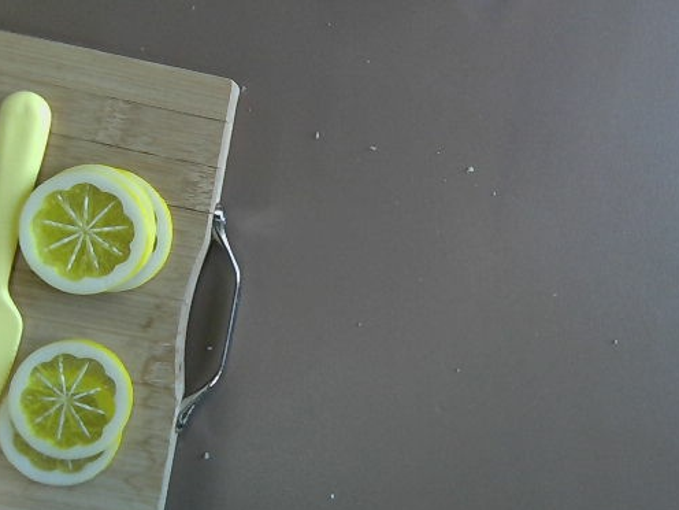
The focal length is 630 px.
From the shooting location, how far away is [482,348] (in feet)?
1.11

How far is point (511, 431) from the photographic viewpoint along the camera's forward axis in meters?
0.34

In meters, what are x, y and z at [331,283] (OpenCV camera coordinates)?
(-0.004, 0.015, 0.331)

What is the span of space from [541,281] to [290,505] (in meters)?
0.18

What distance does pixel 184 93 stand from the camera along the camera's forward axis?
0.995 feet

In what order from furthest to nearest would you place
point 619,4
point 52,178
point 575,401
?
point 575,401, point 619,4, point 52,178

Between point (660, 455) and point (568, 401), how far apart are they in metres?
0.06

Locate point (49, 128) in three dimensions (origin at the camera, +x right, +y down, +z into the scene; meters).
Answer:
(-0.136, -0.060, 0.301)

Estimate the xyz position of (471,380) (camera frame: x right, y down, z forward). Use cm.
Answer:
(7.1, 6.7, 33.9)

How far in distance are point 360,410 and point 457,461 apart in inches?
2.37

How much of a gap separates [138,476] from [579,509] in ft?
0.78

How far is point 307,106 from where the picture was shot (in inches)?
12.62

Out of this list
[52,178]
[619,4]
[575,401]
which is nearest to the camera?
[52,178]

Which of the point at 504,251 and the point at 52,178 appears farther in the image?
the point at 504,251

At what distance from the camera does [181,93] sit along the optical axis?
30.3 centimetres

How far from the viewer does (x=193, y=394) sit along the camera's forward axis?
13.09 inches

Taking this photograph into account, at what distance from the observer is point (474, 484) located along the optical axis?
1.134 feet

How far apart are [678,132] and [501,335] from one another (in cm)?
14.1

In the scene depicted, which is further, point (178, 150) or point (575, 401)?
point (575, 401)

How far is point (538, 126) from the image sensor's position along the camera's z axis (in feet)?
1.06

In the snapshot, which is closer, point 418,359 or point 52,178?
point 52,178

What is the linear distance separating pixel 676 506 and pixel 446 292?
179 millimetres

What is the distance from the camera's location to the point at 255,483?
343 millimetres
